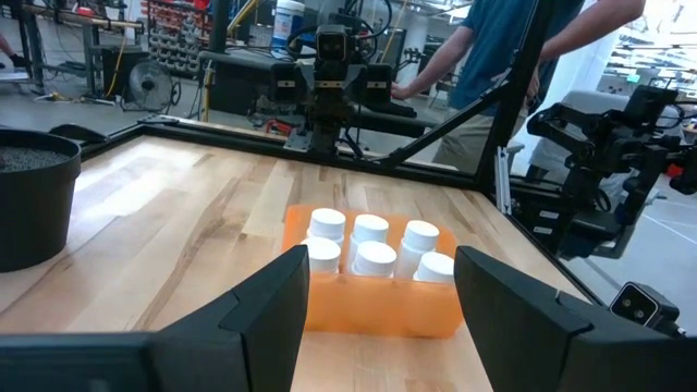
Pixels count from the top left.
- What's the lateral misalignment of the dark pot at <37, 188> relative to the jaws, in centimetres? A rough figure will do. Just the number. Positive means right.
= -28
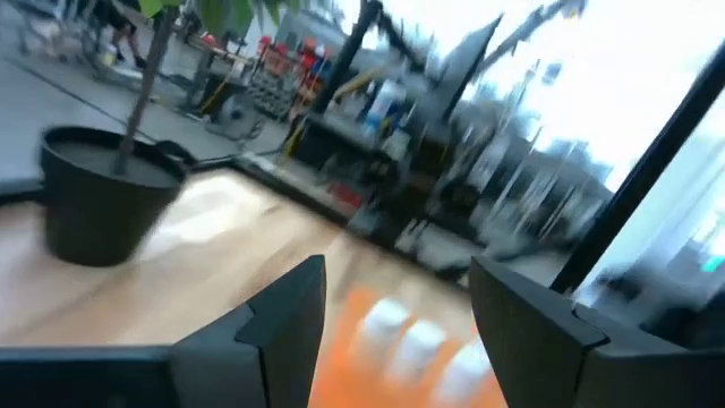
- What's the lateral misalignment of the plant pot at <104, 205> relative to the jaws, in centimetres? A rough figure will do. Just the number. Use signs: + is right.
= -24
